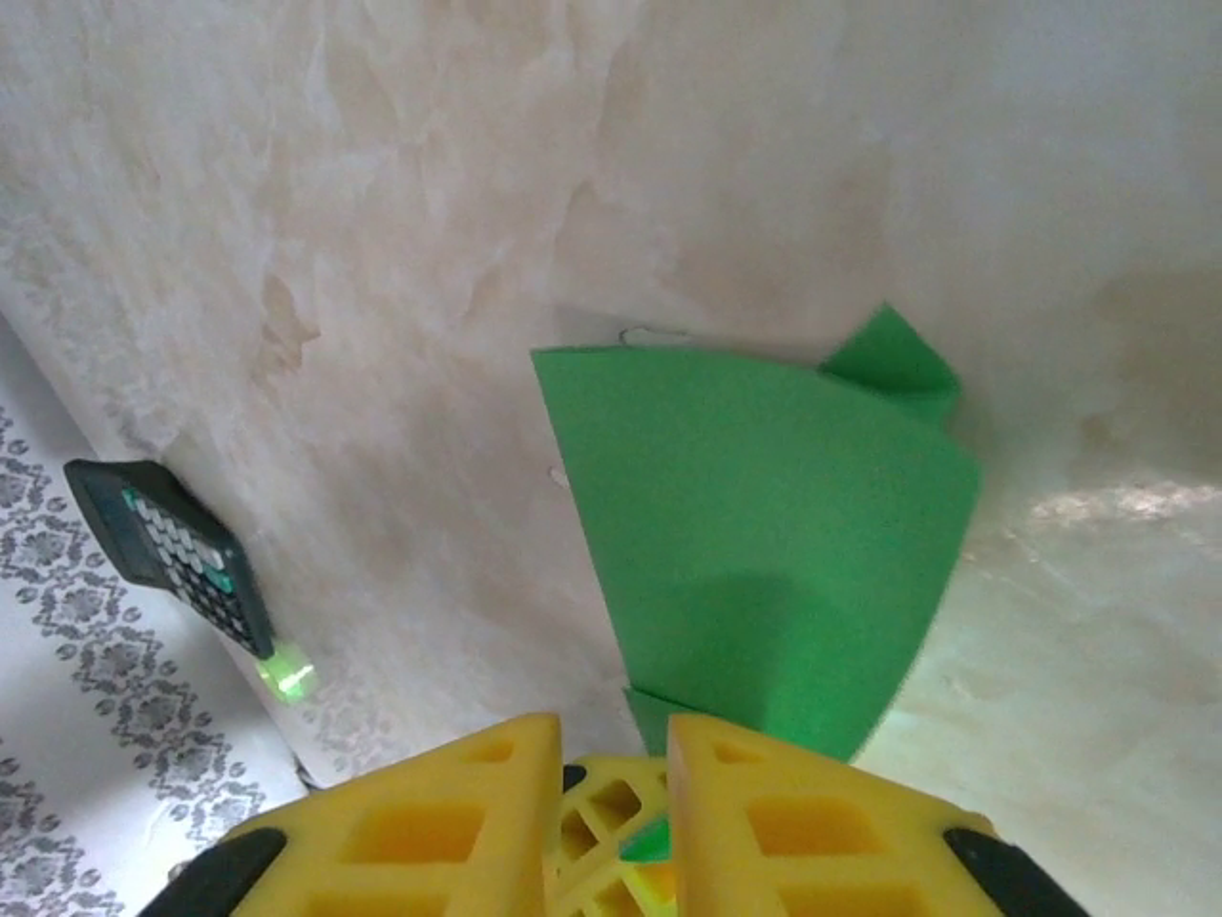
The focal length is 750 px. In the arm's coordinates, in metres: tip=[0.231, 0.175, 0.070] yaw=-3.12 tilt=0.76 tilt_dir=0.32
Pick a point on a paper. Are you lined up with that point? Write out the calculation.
Paper: pixel (764, 537)
Going straight down, the gripper lands at: (844, 520)
Gap right in the picture ≈ -0.013 m
Gap up in the picture ≈ -0.013 m
Picture right, in the arm's axes = (cos(yaw), sin(yaw)) = (cos(-3.12), sin(-3.12)) = (-1.000, -0.022)
Picture up, in the arm's axes = (-sin(yaw), cos(yaw)) = (0.022, -1.000)
Move = gap right * picture right + gap up * picture up = -0.013 * (-1.000, -0.022) + (-0.013) * (0.022, -1.000) = (0.013, 0.013) m
Goal = tip + move = (0.231, 0.175) + (0.013, 0.013) = (0.244, 0.188) m
Length of the move = sqrt(0.013^2 + 0.013^2) = 0.018 m
Lined up (within 0.02 m)? 0.018 < 0.02, so yes
